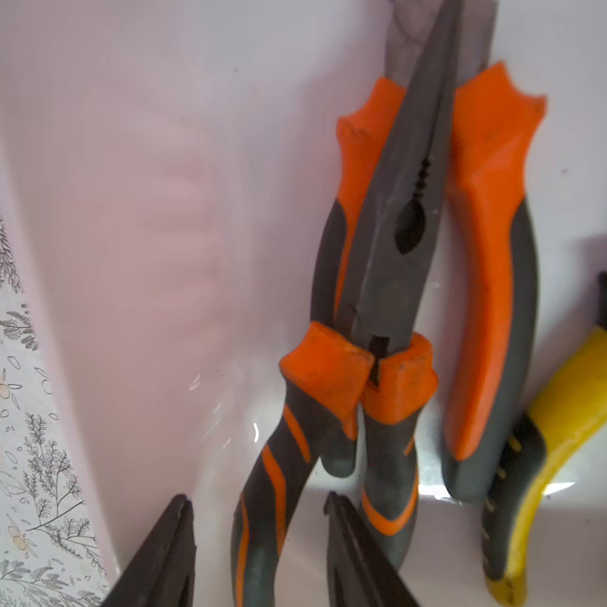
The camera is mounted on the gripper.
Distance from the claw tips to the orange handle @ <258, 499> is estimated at 1.0 cm.
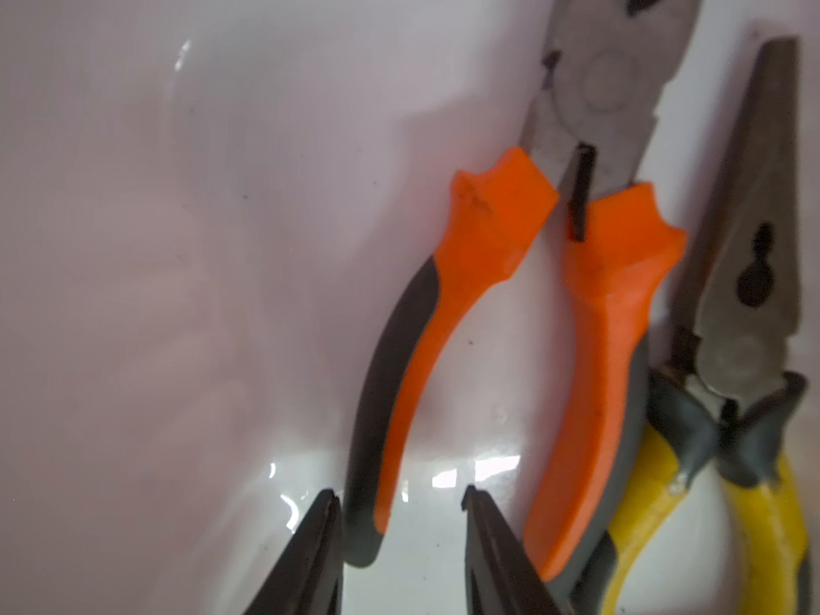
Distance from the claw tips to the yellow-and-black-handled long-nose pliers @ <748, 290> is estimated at 9.2 cm.
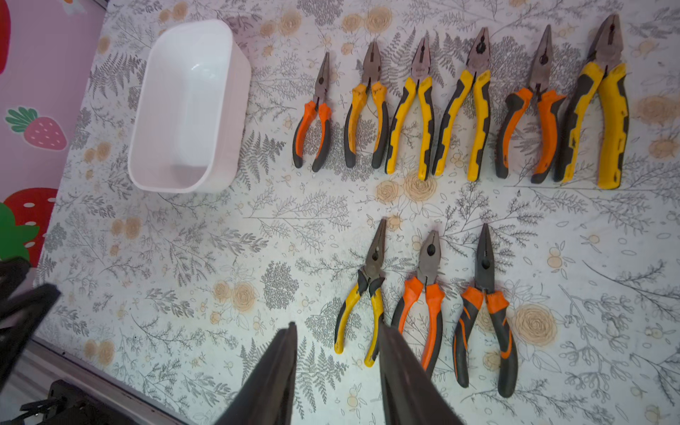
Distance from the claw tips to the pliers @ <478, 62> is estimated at 33.9 cm.
